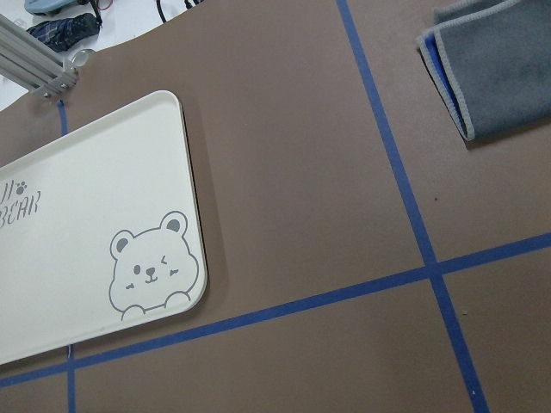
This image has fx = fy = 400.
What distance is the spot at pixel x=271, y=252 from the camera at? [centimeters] ~38.2 cm
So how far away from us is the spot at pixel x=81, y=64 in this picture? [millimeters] ~566 mm
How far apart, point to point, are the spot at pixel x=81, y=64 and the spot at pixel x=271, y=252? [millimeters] ~412 mm
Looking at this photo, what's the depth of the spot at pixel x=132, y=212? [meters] ~0.458 m
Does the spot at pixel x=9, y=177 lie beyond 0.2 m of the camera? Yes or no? yes
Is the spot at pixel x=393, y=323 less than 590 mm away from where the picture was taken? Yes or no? yes
